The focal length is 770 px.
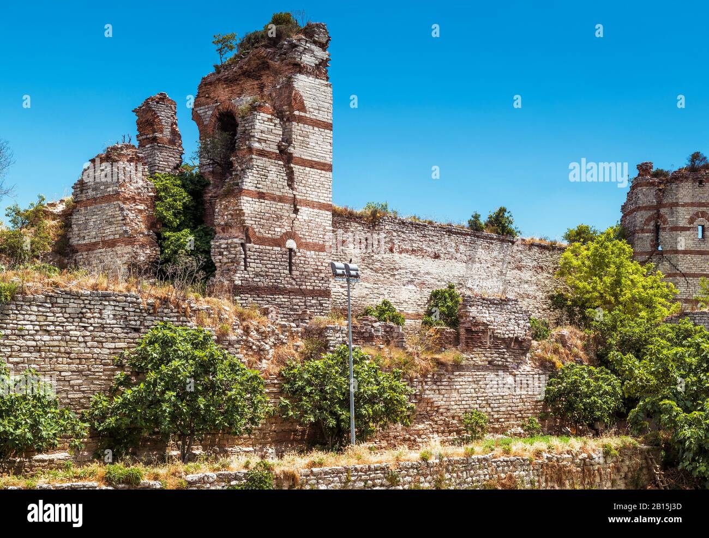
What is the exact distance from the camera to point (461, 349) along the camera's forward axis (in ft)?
75.8

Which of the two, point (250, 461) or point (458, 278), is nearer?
point (250, 461)

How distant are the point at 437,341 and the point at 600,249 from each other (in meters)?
13.3

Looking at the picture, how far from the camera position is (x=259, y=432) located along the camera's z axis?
17875 millimetres

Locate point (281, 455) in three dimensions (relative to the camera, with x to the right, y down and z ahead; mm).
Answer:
(-1673, 4299, 17641)

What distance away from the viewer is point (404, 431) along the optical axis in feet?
66.8

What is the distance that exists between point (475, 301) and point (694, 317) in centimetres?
997

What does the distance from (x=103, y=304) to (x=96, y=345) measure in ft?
2.92

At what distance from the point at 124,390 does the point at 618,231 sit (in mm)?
28818

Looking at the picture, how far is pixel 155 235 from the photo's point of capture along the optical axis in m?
23.0

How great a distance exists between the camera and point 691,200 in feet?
121

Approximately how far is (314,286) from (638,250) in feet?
68.5

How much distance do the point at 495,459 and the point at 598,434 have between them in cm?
746

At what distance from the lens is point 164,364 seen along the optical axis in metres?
15.7

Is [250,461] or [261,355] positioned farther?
[261,355]

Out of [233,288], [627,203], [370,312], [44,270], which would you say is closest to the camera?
[44,270]

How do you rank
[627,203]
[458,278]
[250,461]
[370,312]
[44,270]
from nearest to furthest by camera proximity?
[250,461]
[44,270]
[370,312]
[458,278]
[627,203]

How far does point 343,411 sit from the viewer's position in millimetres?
17781

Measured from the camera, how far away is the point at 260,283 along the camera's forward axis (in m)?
21.9

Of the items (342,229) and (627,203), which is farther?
(627,203)

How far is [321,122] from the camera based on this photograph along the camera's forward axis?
24031mm

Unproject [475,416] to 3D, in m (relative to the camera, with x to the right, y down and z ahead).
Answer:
(3.44, 4.19, 21.84)

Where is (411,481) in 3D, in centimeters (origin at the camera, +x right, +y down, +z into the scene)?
(114, 425, 1534)
